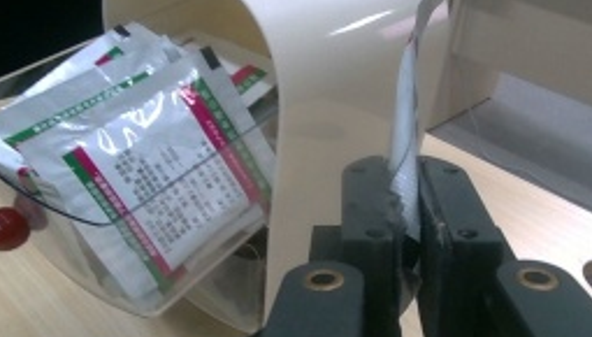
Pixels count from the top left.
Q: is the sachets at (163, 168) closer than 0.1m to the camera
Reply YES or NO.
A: NO.
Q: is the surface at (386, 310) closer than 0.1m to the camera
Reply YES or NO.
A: YES.
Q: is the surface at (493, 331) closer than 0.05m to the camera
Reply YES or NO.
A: NO.
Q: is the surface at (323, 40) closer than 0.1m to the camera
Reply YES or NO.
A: NO.
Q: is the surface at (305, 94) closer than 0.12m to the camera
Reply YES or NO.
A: NO.
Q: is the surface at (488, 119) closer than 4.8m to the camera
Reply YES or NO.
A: YES.
